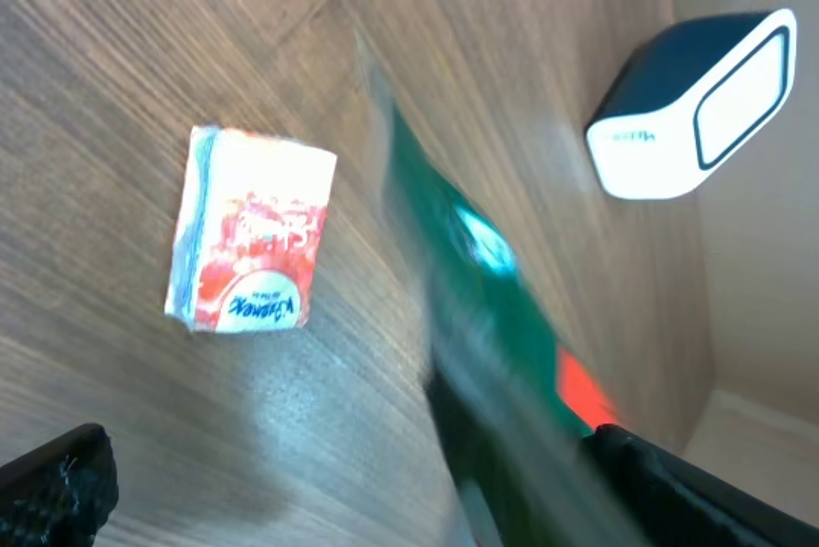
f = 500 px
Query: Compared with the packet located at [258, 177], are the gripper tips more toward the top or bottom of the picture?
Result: bottom
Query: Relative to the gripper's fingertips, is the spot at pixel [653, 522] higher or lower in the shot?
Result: lower
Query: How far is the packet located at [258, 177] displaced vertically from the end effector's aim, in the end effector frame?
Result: 25 millimeters up
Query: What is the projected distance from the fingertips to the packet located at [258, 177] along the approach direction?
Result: 106 millimeters
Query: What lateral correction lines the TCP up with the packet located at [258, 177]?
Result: 34 millimeters left
